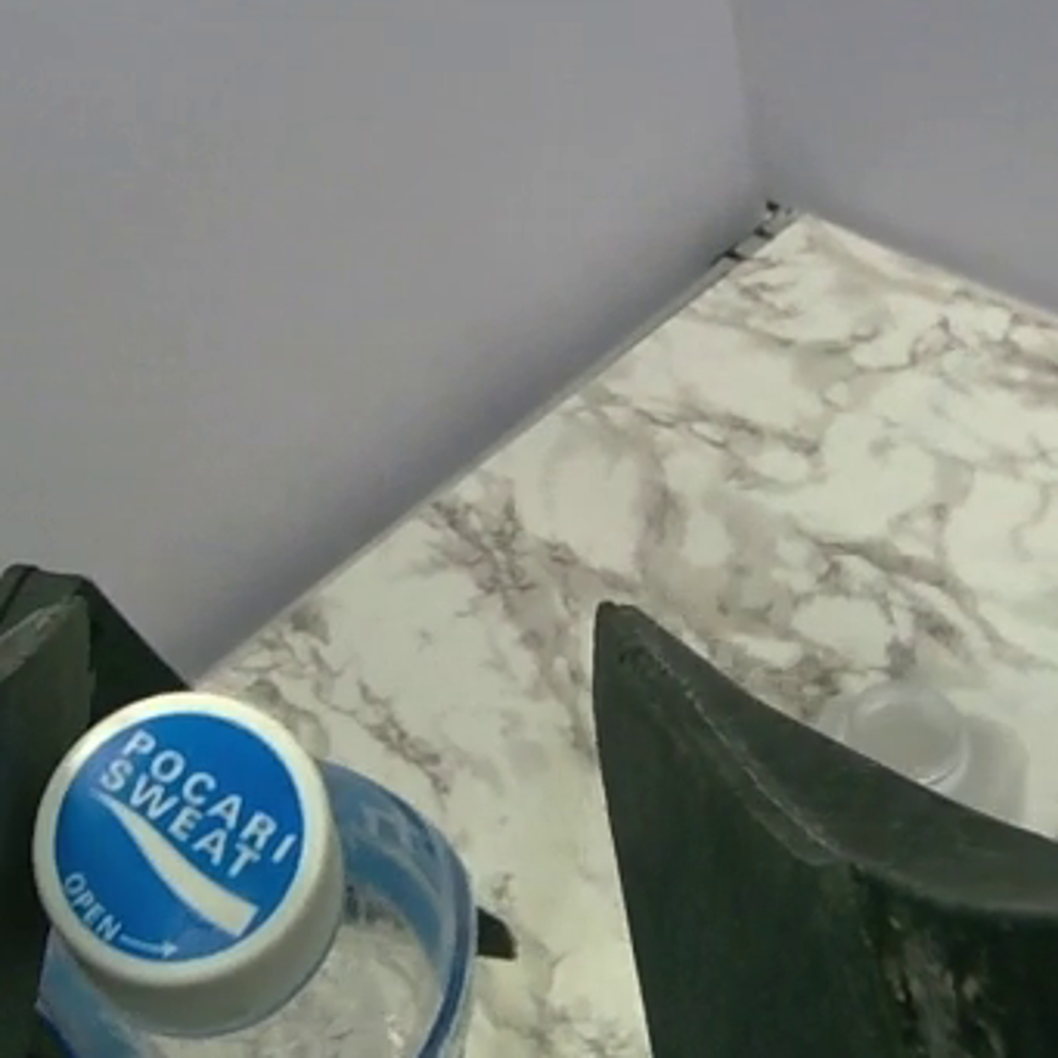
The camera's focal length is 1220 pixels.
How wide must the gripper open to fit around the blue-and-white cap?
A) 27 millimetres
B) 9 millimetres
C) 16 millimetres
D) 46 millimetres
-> A
